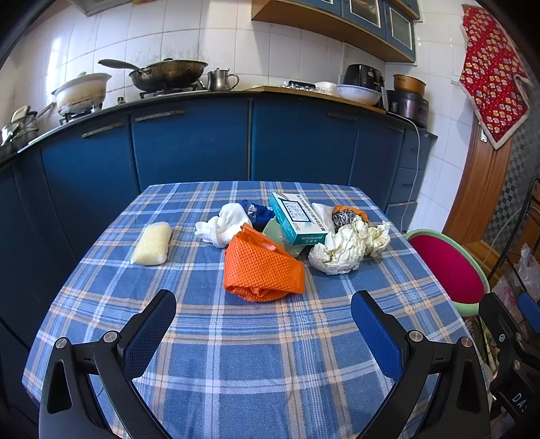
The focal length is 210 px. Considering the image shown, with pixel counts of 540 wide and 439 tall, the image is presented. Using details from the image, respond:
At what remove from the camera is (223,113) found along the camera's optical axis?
0.564m

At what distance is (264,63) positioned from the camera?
89.4 centimetres

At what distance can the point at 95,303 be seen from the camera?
18.6 cm

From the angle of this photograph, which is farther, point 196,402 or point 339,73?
point 339,73

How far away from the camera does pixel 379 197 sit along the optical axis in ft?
3.397

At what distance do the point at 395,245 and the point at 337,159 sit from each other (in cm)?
60.1

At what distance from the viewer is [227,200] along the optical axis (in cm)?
42.5

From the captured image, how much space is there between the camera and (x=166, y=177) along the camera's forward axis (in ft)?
1.993

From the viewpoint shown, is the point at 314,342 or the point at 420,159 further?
the point at 420,159

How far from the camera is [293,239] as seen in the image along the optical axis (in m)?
0.242

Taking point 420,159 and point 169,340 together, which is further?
point 420,159

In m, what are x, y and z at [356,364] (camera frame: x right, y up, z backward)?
(0.085, -0.124, -0.150)

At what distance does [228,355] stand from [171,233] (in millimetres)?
216

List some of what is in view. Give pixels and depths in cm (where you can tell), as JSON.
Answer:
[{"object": "orange mesh bag", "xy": [262, 269]}, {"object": "plaid tablecloth", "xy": [236, 365], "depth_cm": 15.4}]

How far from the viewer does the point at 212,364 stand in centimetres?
15.2

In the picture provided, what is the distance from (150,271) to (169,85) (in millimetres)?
748

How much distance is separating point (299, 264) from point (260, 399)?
14.1cm

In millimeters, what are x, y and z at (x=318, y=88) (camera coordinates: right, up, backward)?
(244, 646, -767)
